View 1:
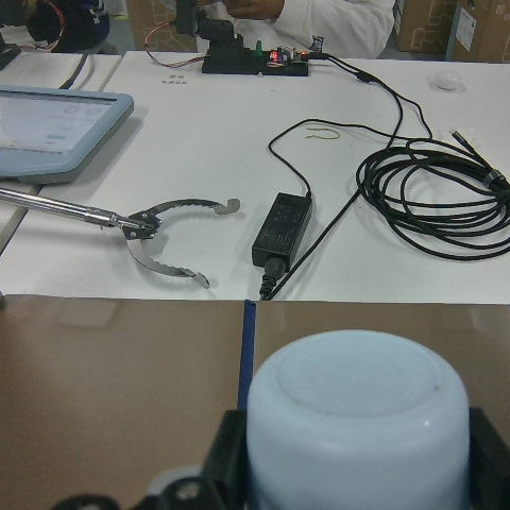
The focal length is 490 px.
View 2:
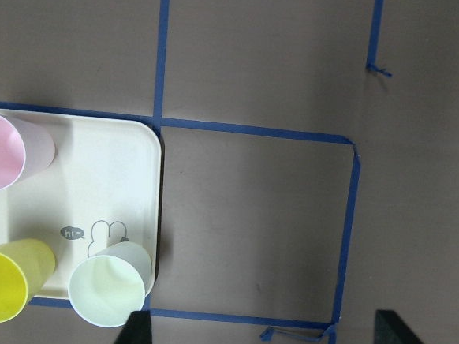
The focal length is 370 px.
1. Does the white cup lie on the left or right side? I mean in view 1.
Right
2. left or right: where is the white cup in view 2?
Left
